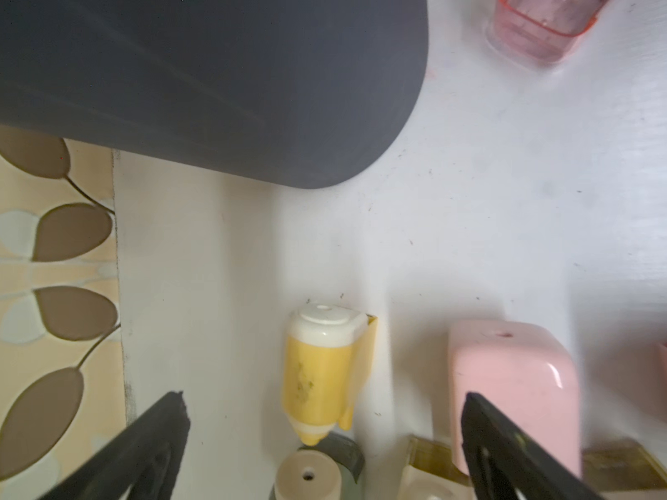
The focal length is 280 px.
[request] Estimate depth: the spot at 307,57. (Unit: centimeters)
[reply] 9.9 centimeters
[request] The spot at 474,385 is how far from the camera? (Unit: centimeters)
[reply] 14.0 centimeters
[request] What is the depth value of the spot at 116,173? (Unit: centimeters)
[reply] 39.2 centimeters
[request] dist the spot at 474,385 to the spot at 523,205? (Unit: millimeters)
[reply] 122 millimeters
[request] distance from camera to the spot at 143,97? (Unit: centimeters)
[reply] 8.2 centimeters
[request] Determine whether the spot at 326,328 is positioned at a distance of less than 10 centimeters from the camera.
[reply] No
